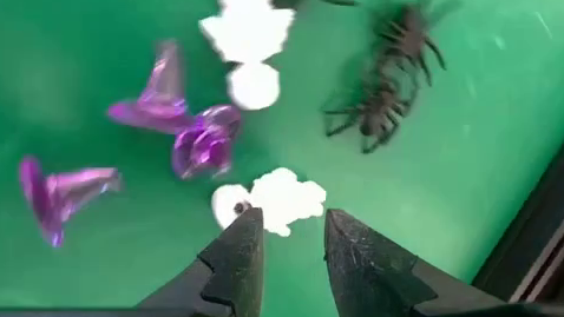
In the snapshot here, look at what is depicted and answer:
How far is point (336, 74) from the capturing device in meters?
0.120

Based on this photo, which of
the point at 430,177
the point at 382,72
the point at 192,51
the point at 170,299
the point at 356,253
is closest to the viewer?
the point at 170,299

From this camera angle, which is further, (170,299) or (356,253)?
(356,253)

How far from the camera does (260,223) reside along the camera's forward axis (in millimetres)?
95

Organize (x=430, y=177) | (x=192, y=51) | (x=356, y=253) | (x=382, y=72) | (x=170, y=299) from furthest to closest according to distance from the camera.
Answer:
(x=430, y=177) → (x=382, y=72) → (x=192, y=51) → (x=356, y=253) → (x=170, y=299)

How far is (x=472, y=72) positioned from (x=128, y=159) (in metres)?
0.122

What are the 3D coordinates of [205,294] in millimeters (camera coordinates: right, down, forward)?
(-12, 22, 61)

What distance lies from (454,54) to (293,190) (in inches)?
2.89

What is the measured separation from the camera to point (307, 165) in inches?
5.12

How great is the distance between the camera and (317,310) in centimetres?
16.0

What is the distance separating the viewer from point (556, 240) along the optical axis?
6.86 inches

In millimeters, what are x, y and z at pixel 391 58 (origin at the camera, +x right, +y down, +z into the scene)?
(35, -32, 124)

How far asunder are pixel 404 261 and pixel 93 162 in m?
0.082

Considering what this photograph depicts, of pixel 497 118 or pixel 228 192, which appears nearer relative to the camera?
pixel 228 192

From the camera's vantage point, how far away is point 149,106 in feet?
0.333

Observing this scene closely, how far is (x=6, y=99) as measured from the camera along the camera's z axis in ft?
0.293

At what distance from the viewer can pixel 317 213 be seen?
0.139 m

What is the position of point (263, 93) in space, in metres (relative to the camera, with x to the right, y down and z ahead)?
(-0.005, -0.018, 0.105)

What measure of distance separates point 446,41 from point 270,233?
0.292ft

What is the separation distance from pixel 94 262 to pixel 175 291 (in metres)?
0.066

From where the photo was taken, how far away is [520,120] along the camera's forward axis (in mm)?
162

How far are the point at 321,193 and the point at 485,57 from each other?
78 mm

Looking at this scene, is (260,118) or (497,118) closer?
(260,118)
